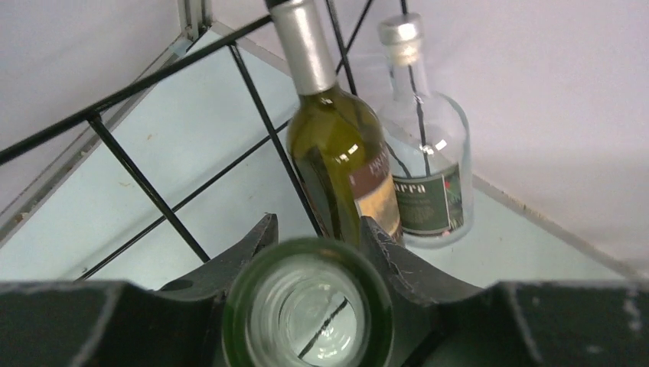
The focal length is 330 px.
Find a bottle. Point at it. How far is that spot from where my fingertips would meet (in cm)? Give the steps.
Where the fingertips would meet: at (321, 223), depth ≈ 14.9 cm
Bottle: at (334, 141), depth ≈ 22.7 cm
Forward = object depth - fingertip depth = 22.7 - 14.9 = 7.8 cm
Right of the fingertips ≈ 0.8 cm
Down from the fingertips ≈ -4.7 cm
Straight-line distance = sqrt(forward^2 + right^2 + down^2) = sqrt(7.8^2 + 0.8^2 + (-4.7)^2) = 9.1 cm
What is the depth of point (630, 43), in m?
0.28
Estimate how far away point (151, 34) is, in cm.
40.6
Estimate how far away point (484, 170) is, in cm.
48.0
